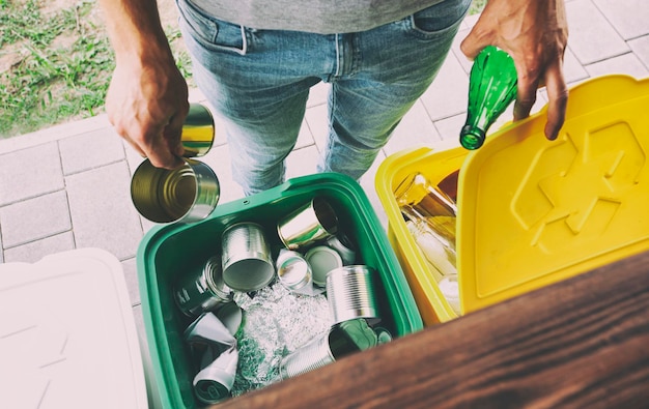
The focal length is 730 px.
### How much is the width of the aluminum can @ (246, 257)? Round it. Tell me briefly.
Approximately 6 centimeters.

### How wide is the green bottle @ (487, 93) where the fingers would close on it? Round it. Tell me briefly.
roughly 6 centimeters

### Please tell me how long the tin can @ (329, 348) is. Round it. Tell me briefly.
Probably 12 centimeters.

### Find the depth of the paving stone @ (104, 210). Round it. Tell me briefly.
The camera is 131 centimeters from the paving stone @ (104, 210).

